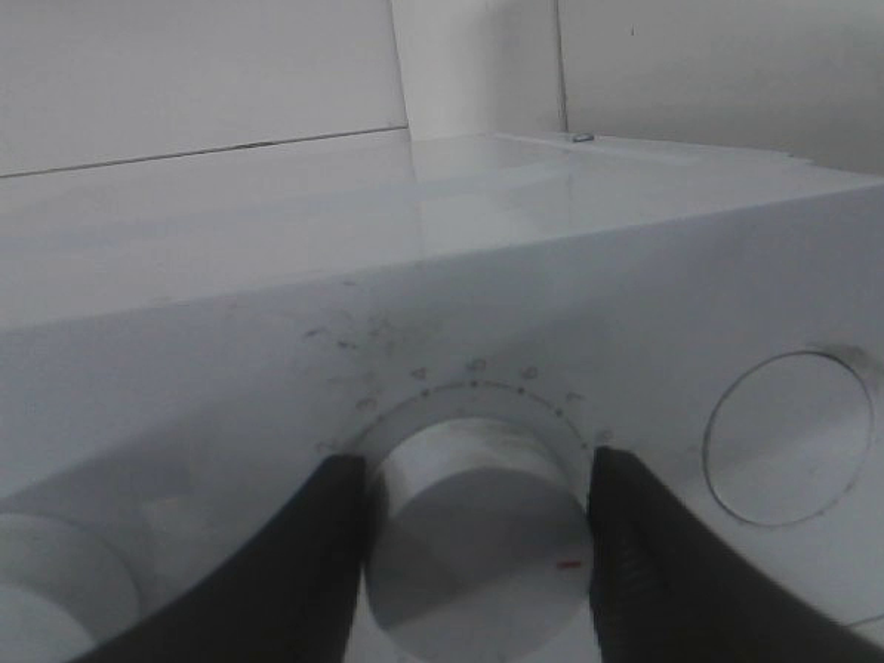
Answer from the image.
end effector tip to the round button located at (788,438) distance: 2.4 inches
